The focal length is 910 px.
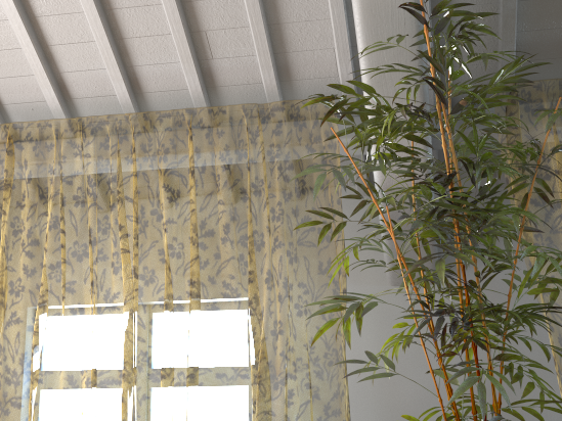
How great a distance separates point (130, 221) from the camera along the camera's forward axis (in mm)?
13125

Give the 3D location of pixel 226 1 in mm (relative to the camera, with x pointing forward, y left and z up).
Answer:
(4674, 283, 1094)

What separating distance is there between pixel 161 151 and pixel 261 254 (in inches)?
77.3

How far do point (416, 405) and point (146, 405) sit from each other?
795 centimetres

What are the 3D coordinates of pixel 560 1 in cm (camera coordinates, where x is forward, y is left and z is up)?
(458, -142, 106)

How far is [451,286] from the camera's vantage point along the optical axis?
3.73 meters

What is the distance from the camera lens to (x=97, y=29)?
4.77 meters

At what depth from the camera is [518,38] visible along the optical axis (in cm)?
477

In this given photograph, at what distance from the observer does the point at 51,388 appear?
43.7 feet

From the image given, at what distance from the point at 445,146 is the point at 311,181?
893 centimetres

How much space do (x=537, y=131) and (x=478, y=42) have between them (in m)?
6.31

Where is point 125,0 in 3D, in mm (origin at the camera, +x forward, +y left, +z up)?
(4697, 820, 1107)

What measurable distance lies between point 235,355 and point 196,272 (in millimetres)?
7021

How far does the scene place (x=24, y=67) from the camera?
201 inches

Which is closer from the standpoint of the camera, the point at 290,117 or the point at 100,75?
the point at 100,75

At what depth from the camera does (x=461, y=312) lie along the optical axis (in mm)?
3311

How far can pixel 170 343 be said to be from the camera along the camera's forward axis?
1928cm

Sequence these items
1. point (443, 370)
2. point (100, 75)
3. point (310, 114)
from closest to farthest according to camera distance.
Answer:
1. point (443, 370)
2. point (100, 75)
3. point (310, 114)

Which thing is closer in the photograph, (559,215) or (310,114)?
(559,215)

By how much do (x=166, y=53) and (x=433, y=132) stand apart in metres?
1.92

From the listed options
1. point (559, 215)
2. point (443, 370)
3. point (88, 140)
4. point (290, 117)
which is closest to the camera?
point (443, 370)

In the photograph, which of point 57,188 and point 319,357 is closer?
point 319,357

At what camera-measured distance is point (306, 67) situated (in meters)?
5.00
